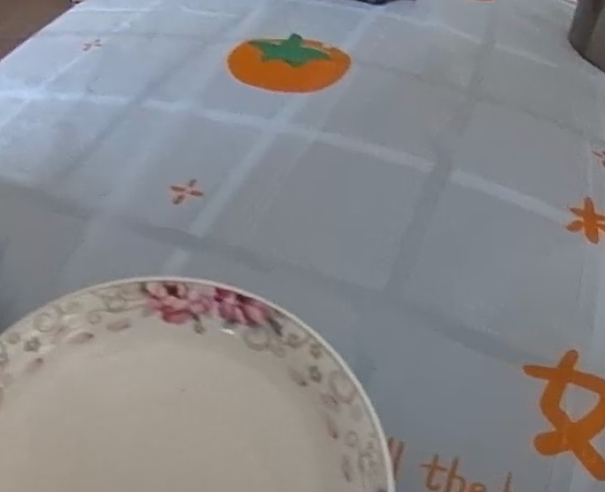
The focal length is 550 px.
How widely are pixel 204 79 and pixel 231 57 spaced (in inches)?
1.48

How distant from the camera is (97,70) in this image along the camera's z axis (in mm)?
409

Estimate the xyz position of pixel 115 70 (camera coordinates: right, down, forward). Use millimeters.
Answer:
(-144, -149, 406)

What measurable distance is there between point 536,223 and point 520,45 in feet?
0.802

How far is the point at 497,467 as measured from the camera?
19.5 centimetres

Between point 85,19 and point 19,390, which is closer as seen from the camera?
point 19,390

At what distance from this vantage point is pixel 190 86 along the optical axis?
1.245 ft

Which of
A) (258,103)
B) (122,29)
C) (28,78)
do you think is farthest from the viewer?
(122,29)

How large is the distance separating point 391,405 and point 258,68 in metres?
0.277

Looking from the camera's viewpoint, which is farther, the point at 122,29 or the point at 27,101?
the point at 122,29

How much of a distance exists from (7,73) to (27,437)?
1.231 feet

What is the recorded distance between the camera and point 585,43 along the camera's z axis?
44.7 cm

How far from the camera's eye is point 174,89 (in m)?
0.378

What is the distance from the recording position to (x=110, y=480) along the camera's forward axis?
18.6 cm

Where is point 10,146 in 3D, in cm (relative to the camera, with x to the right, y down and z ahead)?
(-20.3, -8.4, 34.7)

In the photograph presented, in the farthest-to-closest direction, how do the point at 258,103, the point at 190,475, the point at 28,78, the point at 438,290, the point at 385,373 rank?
the point at 28,78
the point at 258,103
the point at 438,290
the point at 385,373
the point at 190,475

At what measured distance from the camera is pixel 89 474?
0.187 meters

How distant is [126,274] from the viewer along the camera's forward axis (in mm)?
261

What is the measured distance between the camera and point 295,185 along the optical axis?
0.992 feet

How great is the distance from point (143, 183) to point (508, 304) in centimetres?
20.9

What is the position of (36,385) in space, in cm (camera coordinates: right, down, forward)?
(-11.1, 5.3, 20.1)

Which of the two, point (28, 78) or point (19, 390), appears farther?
point (28, 78)

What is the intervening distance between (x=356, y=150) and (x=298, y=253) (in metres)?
0.091
